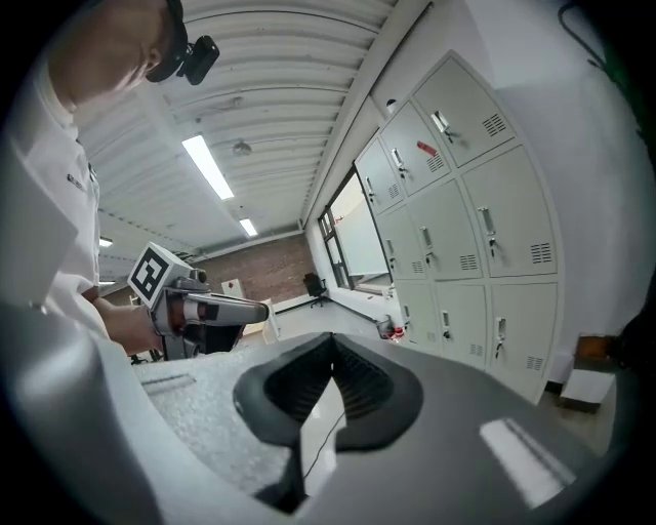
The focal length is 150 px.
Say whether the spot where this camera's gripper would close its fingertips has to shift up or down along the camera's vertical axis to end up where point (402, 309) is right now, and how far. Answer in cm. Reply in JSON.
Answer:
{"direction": "down", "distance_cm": 28.6}

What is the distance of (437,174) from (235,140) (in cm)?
198.5

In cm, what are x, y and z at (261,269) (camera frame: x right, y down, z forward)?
(-233.1, 36.7, 498.1)

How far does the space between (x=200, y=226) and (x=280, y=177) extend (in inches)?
92.15

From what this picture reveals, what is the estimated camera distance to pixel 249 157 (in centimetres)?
175.5

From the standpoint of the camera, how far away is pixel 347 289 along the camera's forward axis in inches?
150.82

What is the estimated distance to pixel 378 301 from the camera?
2.270 metres

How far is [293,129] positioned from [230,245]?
4502mm

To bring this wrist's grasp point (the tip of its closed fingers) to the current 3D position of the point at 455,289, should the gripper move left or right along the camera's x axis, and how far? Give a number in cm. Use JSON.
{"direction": "right", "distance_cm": 56.3}

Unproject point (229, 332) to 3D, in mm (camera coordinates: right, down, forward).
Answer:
(-138, 101, 177)

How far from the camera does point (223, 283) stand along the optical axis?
4.040 metres

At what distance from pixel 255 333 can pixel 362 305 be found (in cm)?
187.7

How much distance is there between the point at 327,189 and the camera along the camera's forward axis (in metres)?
2.886

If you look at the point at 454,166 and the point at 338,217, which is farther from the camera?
the point at 338,217

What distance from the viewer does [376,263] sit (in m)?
2.460

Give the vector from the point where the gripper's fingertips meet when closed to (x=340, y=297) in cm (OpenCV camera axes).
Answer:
(25.2, 92.6, 365.4)

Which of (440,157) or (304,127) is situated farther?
(304,127)

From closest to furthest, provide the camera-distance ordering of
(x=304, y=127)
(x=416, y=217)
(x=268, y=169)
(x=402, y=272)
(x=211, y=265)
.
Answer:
(x=416, y=217) → (x=402, y=272) → (x=304, y=127) → (x=268, y=169) → (x=211, y=265)

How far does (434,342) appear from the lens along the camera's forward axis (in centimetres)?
74.0

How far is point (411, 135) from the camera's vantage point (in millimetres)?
556

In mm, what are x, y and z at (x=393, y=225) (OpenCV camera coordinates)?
(358, -192, 849)

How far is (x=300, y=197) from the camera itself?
354.1cm

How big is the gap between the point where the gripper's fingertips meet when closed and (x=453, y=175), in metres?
0.703

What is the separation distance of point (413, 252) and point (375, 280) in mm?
2342

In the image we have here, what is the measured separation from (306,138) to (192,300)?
232.5 cm

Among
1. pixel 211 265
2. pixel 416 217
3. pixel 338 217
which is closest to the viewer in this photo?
pixel 416 217
